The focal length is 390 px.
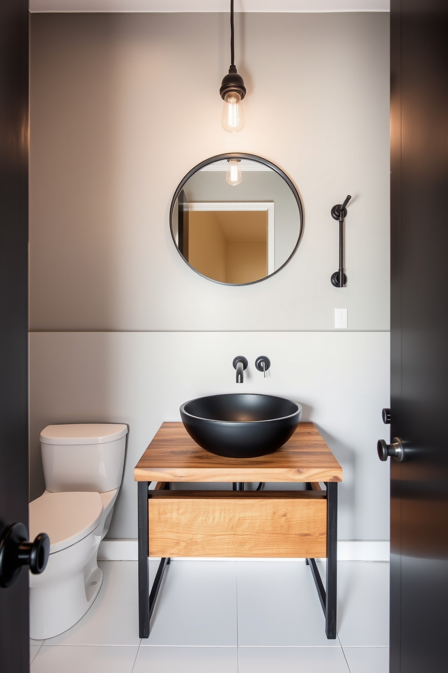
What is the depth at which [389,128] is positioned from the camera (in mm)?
1773

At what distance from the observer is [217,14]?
1.75 metres

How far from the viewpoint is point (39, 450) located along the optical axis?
181cm

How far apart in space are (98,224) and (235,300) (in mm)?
718

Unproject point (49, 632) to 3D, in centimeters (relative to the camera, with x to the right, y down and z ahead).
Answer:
(-62, 104, 139)

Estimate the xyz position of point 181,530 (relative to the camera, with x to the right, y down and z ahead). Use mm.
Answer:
(-147, 666, 1350)

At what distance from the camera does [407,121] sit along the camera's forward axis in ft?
2.73

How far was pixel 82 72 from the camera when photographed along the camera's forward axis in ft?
5.81

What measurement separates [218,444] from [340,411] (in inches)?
29.3

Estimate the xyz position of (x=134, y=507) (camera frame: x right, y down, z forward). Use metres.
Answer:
(-0.42, 0.80, 1.83)

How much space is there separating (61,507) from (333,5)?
2.36 metres

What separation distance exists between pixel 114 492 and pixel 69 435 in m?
0.31

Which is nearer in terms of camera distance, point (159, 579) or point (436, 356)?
point (436, 356)

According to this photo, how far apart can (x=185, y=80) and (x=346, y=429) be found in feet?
5.71

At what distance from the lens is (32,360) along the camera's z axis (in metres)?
1.81

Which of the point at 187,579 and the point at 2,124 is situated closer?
the point at 2,124

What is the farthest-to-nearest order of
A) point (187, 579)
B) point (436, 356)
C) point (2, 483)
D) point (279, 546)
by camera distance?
point (187, 579), point (279, 546), point (436, 356), point (2, 483)

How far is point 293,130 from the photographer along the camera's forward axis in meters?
1.77

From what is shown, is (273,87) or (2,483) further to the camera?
(273,87)

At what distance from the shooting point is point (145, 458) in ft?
4.52

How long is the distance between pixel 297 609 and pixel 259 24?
245 cm

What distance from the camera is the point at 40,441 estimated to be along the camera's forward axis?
1.70 meters

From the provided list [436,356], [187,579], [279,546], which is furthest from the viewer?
[187,579]
